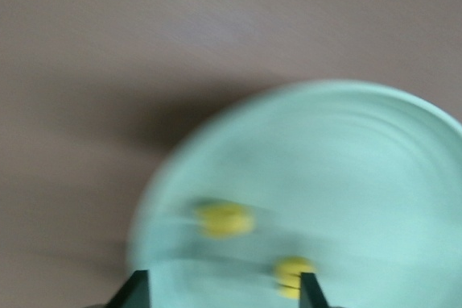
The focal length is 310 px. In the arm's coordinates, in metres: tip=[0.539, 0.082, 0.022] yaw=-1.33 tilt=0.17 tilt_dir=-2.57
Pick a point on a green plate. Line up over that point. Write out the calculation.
Green plate: at (360, 181)
Where the gripper would land: (226, 262)
Gap right in the image ≈ 0.077 m
Gap up in the image ≈ 0.048 m
Image right, in the arm's axes = (cos(yaw), sin(yaw)) = (cos(-1.33), sin(-1.33)) = (0.238, -0.971)
Image up, in the arm's axes = (-sin(yaw), cos(yaw)) = (0.971, 0.238)
Move = gap right * image right + gap up * image up = 0.077 * (0.238, -0.971) + 0.048 * (0.971, 0.238) = (0.065, -0.063) m
Goal = tip + move = (0.539, 0.082) + (0.065, -0.063) = (0.604, 0.019) m
Distance to move = sqrt(0.065^2 + (-0.063)^2) = 0.091 m
Lined up before the move (within 0.02 m)? 0.091 >= 0.02, so no
